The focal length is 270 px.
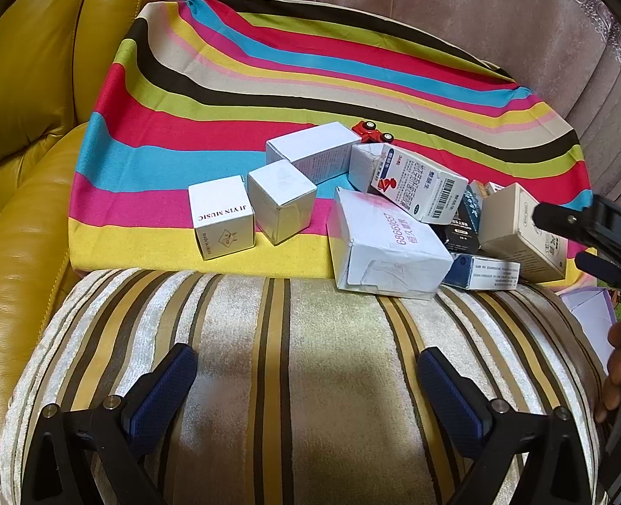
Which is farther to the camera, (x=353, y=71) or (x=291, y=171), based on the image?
(x=353, y=71)

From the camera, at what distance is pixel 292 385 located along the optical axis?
0.094 m

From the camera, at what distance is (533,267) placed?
0.175 metres

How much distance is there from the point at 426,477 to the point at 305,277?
148 mm

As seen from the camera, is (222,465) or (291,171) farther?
(291,171)

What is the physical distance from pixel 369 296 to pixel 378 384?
0.202 ft

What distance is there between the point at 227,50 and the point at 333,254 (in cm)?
46.1

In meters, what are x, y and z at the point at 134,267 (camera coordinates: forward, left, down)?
(0.166, 0.130, 0.010)

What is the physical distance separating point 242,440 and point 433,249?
0.457 feet

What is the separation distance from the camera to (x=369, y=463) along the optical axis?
6.9 centimetres

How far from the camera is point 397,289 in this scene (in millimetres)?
151

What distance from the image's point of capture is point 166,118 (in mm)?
265

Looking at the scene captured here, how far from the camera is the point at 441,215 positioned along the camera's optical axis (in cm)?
17.5

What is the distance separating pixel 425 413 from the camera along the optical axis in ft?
0.281

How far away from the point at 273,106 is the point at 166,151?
0.524 ft

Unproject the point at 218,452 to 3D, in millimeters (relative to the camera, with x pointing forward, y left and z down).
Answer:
(67, 31, 67)

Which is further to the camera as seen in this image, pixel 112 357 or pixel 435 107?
pixel 435 107

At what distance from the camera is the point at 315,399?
0.090 meters

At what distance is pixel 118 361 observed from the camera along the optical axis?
88 mm

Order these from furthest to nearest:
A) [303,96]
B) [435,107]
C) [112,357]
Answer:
[435,107]
[303,96]
[112,357]

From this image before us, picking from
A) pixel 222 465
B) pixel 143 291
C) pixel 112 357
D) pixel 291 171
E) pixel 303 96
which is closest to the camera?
pixel 222 465

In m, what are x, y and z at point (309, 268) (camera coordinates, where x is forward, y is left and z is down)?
(0.199, 0.001, 0.012)

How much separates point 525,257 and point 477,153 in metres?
0.287
